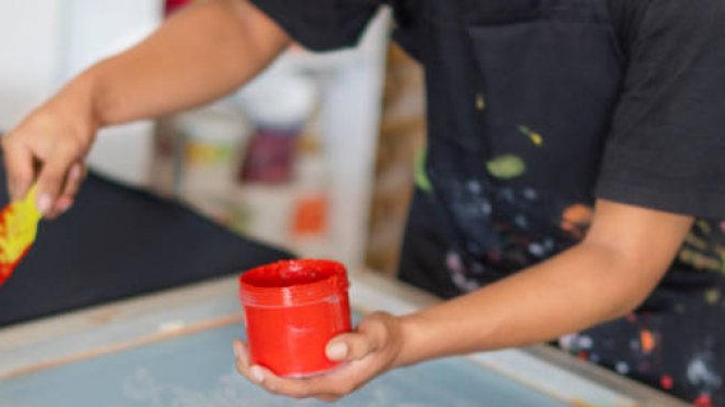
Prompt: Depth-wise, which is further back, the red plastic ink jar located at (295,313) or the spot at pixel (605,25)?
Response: The spot at pixel (605,25) is further away.

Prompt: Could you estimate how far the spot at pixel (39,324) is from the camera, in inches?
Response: That's 75.1 inches.

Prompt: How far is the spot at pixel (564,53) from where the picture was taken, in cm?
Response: Roughly 181.4 centimeters.

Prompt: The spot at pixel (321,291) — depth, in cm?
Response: The spot at pixel (321,291) sits about 149.5 centimeters away.

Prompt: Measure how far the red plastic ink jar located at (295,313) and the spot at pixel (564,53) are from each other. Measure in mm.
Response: 492 millimeters or so.

